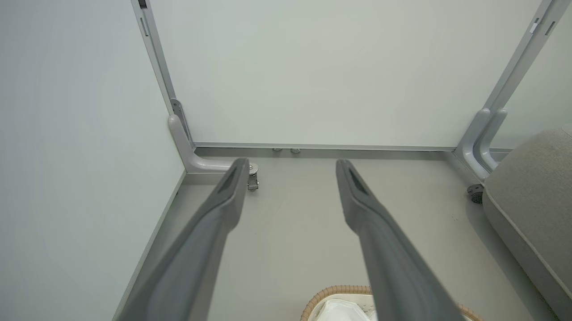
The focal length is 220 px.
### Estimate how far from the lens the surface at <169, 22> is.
about 50.6 centimetres

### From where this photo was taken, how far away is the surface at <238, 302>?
about 45.6 centimetres

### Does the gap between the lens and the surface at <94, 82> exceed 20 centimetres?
yep

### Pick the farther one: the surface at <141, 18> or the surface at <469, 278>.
the surface at <469, 278>

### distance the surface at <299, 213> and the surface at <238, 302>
about 26.6 centimetres

